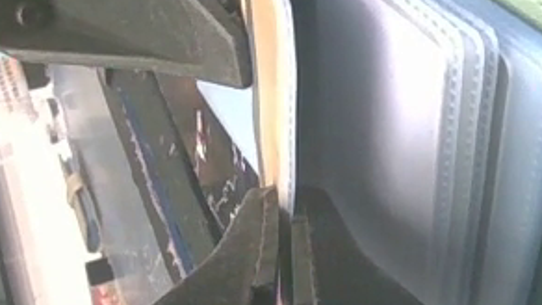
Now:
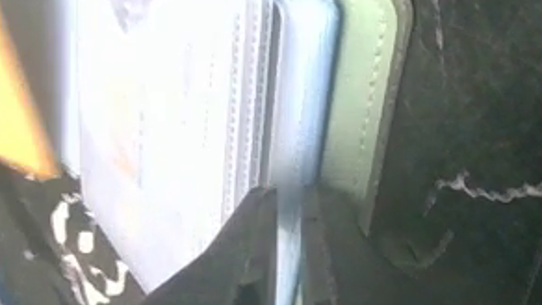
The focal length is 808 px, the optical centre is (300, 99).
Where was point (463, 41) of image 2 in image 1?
hidden
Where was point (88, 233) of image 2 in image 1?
hidden
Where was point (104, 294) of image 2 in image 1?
out of view
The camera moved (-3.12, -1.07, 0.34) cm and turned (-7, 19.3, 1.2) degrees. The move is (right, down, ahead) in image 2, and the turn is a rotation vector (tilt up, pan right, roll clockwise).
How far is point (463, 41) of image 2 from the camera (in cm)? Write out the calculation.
In image 1: hidden, so can't triangulate
Depth ≈ 11.8 cm
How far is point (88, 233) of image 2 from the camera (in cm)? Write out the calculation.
In image 1: hidden, so can't triangulate
Depth ≈ 26.3 cm
